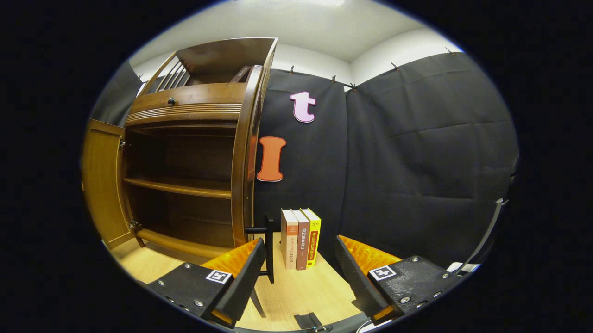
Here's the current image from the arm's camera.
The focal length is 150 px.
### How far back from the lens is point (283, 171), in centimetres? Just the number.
100.6

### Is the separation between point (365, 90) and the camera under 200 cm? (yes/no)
Yes.

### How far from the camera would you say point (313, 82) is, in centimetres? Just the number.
108.2

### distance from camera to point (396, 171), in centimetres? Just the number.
73.4

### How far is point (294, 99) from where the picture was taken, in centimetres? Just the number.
101.7

